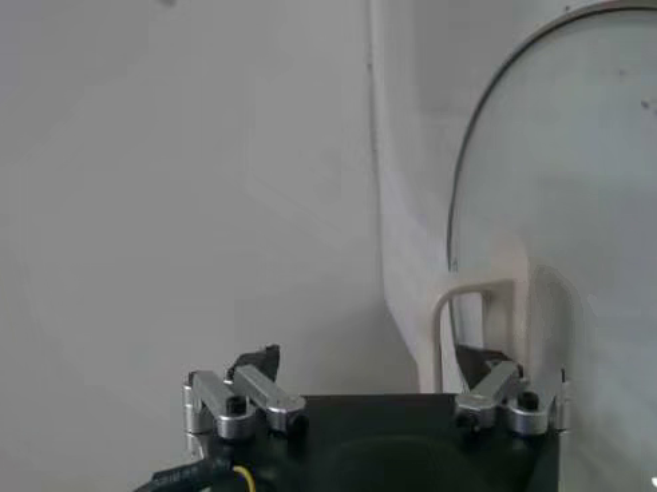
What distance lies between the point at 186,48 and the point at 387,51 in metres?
0.250

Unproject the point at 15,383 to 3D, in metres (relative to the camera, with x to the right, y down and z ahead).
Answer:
(-0.462, 0.202, 0.659)

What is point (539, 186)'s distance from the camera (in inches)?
8.25

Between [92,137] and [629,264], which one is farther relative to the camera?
[92,137]

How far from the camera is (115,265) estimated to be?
0.620 meters

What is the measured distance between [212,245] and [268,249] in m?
0.078

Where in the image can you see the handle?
[482, 320]

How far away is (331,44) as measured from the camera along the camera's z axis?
55.9 cm

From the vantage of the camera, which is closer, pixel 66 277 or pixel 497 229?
pixel 497 229

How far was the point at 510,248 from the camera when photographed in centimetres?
24.7

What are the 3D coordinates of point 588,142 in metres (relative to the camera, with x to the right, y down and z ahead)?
(0.105, -0.042, 0.173)

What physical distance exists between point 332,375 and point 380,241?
234mm

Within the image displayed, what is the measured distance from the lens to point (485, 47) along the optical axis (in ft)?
0.837

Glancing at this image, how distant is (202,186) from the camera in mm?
599

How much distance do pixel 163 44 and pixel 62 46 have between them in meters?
0.117

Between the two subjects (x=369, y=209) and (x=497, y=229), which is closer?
(x=497, y=229)

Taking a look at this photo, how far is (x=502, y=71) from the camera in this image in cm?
23.5

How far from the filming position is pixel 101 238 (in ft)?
1.991
